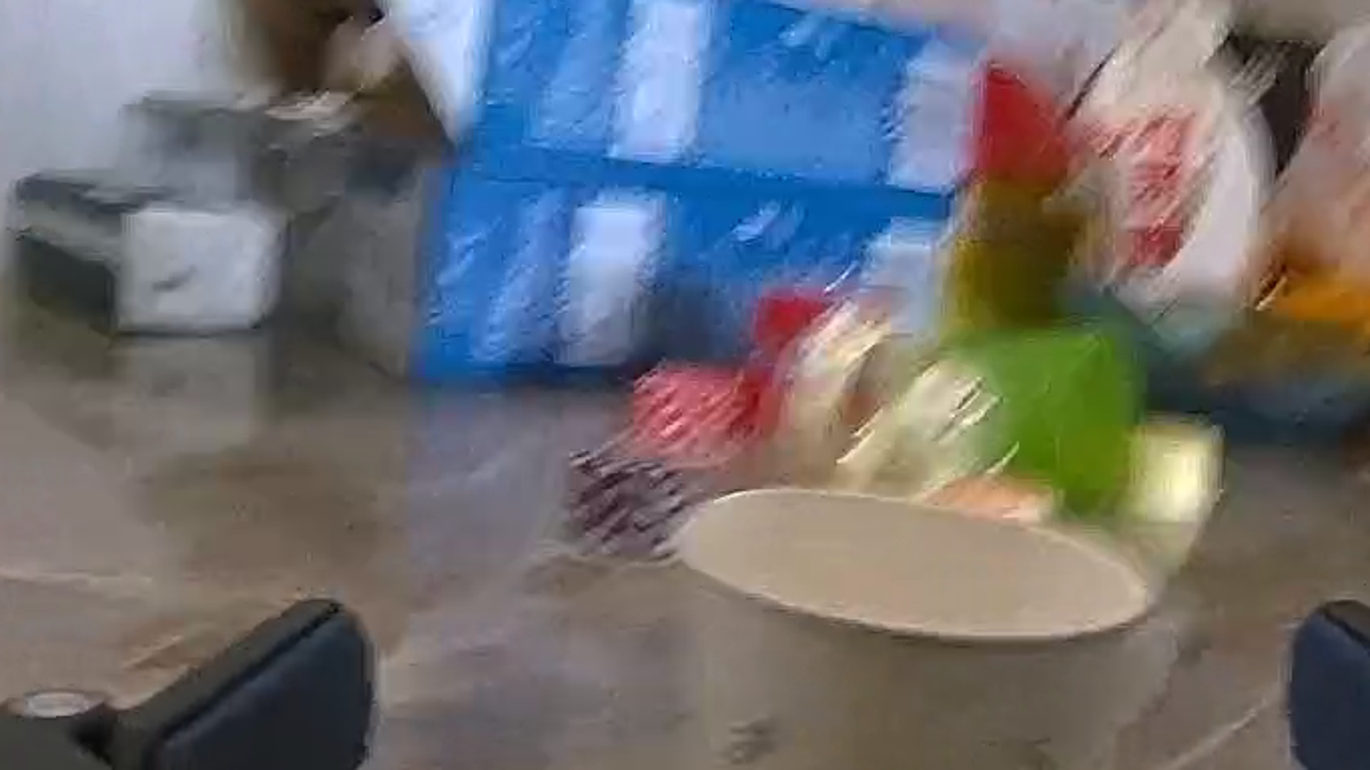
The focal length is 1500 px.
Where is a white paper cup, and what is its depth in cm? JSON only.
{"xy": [921, 694], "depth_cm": 18.8}
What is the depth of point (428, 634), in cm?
36.5
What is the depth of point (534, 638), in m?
0.376
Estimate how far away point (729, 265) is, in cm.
75.8
